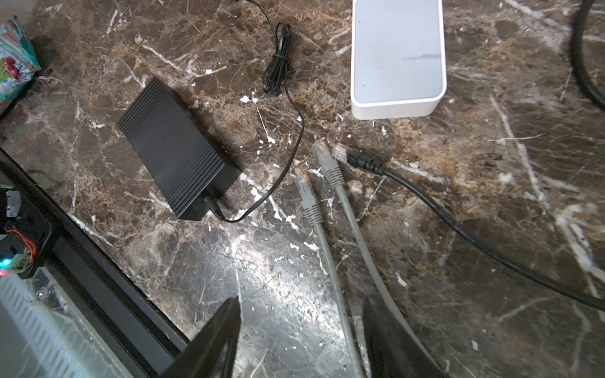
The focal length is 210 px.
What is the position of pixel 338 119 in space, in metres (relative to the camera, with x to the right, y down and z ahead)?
(0.033, -0.059, 0.197)

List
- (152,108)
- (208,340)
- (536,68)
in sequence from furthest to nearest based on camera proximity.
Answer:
(152,108), (536,68), (208,340)

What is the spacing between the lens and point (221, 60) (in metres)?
0.246

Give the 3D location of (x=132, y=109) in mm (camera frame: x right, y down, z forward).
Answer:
(-186, -80, 233)

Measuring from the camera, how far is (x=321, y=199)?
0.619 ft

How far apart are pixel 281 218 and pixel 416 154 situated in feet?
0.413

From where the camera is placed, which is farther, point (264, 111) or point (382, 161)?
point (264, 111)

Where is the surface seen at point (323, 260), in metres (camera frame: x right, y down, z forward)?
(0.018, 0.057, 0.180)

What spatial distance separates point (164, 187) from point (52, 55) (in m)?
0.357

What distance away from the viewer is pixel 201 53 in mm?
256

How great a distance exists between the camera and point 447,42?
182mm

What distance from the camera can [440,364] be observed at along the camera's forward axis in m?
0.148

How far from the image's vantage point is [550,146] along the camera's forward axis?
5.98 inches

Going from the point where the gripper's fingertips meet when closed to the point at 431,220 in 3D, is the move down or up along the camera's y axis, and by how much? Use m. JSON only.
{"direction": "up", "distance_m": 0.027}

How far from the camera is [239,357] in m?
0.184

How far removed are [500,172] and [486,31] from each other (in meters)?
0.113

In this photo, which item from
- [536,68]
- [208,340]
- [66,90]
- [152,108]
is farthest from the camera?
[66,90]

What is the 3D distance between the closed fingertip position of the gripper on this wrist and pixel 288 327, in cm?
10.3

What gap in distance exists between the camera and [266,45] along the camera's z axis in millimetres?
233

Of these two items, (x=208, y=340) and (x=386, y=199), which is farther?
(x=386, y=199)

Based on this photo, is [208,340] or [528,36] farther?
[528,36]

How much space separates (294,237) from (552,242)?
18.1 centimetres

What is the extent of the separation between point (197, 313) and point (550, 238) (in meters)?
0.285

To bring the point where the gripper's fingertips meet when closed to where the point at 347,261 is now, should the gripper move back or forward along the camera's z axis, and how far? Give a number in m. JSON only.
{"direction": "forward", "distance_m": 0.080}

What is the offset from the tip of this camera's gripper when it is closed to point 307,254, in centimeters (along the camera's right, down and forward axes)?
(0.5, 0.4, 8.9)

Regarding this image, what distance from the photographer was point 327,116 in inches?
7.87

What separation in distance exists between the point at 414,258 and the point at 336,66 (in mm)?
175
